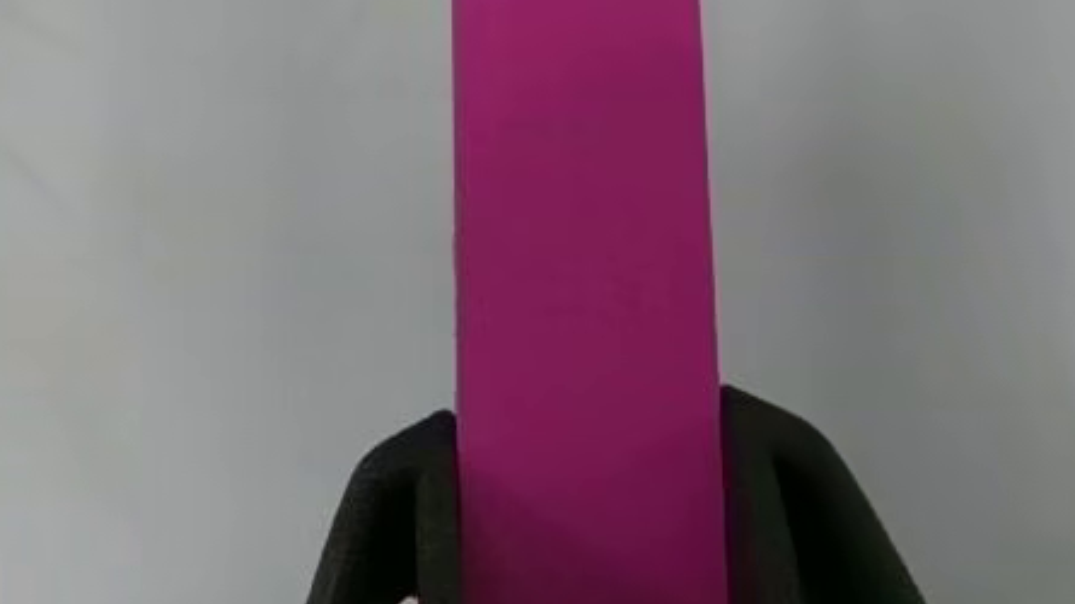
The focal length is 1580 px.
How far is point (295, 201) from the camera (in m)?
0.182
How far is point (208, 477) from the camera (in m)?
0.176
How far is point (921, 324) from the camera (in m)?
0.178
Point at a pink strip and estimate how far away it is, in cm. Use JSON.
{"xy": [583, 242], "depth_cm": 12.4}
